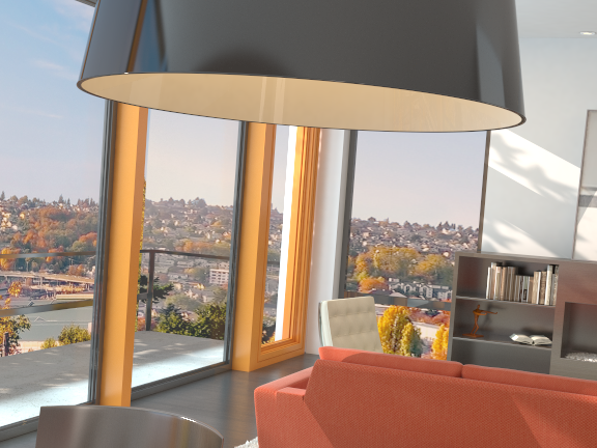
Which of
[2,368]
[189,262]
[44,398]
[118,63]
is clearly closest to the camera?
[118,63]

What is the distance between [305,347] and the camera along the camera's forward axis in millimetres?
9189

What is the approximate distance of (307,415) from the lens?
4.06 metres

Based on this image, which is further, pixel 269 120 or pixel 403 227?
pixel 403 227

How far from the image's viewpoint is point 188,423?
6.93ft

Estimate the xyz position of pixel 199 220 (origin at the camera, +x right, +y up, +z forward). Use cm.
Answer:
(-78, 3, 732)

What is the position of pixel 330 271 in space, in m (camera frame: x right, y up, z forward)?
(0.31, -0.47, 9.03)

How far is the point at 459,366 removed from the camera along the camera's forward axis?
3851mm

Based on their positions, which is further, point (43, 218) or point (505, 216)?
point (505, 216)

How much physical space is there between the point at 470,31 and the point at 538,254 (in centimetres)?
768

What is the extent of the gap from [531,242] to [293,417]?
4877mm

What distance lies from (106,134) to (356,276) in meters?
3.74

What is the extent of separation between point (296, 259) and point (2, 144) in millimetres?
4162

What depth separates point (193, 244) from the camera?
7253 millimetres

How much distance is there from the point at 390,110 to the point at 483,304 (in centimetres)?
722

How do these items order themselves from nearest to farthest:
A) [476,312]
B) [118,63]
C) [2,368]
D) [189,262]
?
[118,63] < [2,368] < [189,262] < [476,312]

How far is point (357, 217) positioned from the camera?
915 cm

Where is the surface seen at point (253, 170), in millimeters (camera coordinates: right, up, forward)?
(-383, 454, 7908)

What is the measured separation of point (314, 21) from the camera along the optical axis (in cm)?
92

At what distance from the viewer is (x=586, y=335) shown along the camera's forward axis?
757cm

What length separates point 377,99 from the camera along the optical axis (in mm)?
1440

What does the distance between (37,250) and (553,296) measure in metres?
4.35

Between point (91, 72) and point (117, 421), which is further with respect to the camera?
point (117, 421)
